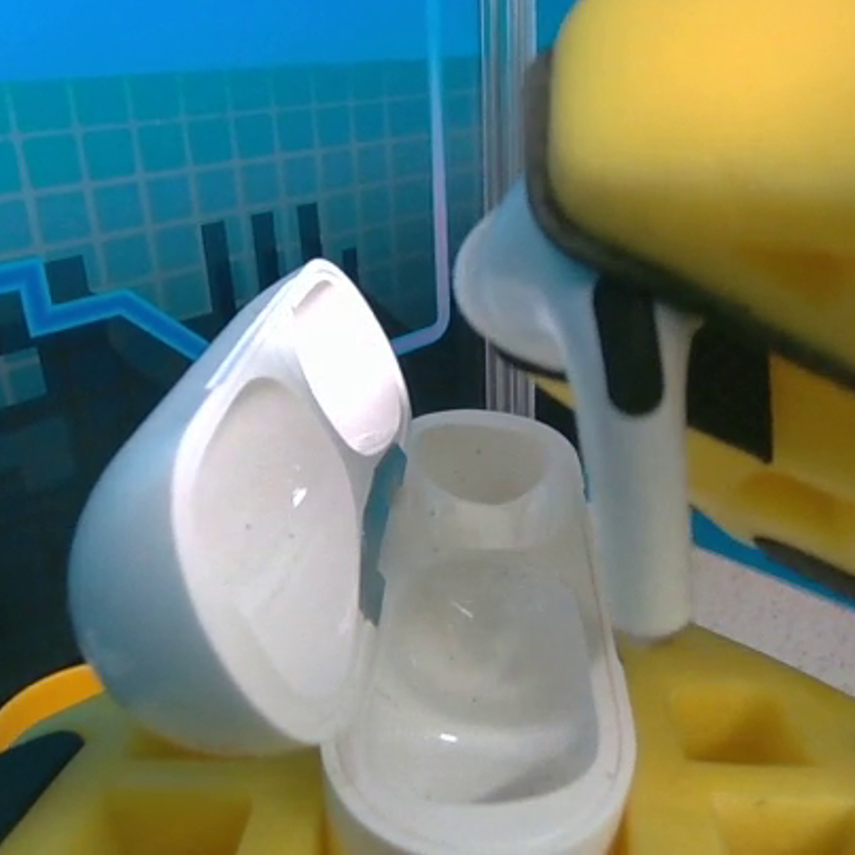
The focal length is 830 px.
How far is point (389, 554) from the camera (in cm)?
7.4
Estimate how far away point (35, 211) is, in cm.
51.5
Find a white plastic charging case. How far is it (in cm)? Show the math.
Location: (465, 707)
Edge pixels: (145, 425), (627, 789)
Size in pixels = sqrt((627 - 145)**2 + (789 - 425)**2) = 604 px
Real size ~ 4.0 cm
Depth = focal length * real size / size in pixels = 830 * 4.0 / 604 = 5.5 cm
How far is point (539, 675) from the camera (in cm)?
6.2
